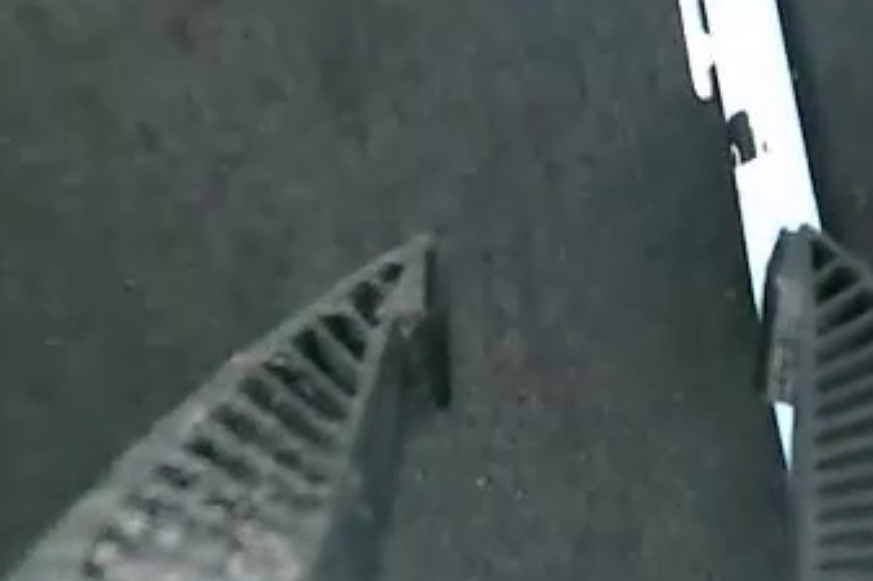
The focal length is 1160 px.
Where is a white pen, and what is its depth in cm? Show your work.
Location: (726, 6)
Edges: (684, 33), (778, 15)
Size in the image = √((778 - 684)² + (33 - 15)²) = 96 px
True size ≈ 1.5 cm
Depth = focal length × true size / size in the image = 1160 × 1.5 / 96 = 18.1 cm
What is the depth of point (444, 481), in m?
0.172
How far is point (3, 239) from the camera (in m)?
0.186
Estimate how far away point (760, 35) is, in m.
0.183
